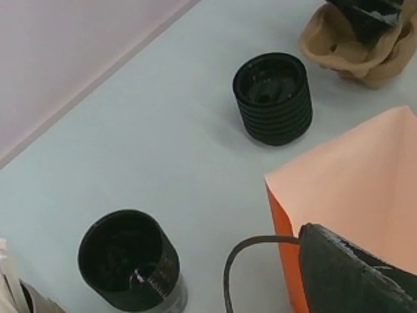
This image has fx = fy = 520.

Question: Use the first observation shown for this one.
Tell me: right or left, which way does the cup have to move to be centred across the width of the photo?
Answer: Right

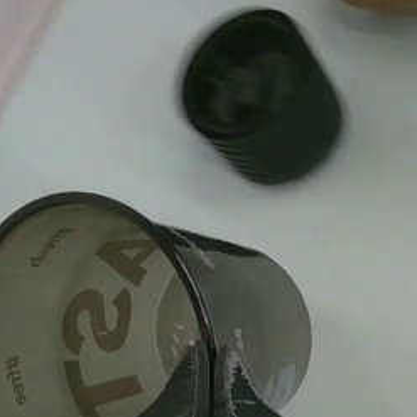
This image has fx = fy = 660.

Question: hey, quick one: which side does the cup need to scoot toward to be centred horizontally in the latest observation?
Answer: Right

